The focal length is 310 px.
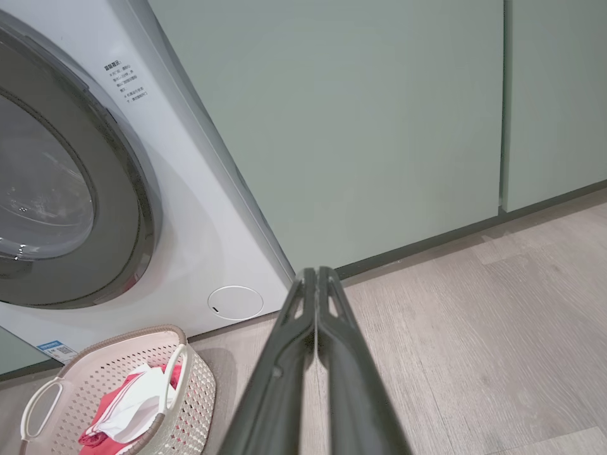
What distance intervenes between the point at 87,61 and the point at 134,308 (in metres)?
0.466

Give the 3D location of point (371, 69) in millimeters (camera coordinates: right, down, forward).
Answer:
(95, -218, 441)

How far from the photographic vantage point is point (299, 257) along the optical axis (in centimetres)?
62.2

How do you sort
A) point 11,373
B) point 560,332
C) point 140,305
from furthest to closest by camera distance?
point 11,373
point 140,305
point 560,332

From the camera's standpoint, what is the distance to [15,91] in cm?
39.2

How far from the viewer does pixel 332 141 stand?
1.619 ft

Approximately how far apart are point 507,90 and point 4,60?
664 millimetres

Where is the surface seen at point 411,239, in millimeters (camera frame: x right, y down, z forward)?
(222, 24, 622)

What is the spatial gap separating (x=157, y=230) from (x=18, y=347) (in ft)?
1.925

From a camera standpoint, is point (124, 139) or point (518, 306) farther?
point (518, 306)

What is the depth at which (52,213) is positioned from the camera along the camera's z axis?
559 mm

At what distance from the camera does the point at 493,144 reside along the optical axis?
51.8 centimetres

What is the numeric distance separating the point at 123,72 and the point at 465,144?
0.511 metres

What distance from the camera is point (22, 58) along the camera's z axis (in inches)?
13.99

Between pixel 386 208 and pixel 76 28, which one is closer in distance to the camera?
pixel 76 28

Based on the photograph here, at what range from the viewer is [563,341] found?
458 millimetres

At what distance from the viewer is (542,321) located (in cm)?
49.6

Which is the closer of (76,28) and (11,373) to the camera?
(76,28)

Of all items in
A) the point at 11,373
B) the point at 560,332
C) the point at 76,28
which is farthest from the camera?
the point at 11,373

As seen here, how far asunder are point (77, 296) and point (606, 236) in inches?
40.49

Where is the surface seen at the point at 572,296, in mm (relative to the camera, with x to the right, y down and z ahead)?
(478, 121, 510)

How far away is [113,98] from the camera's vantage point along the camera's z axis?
1.388 feet

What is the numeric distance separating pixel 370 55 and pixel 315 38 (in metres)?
0.076
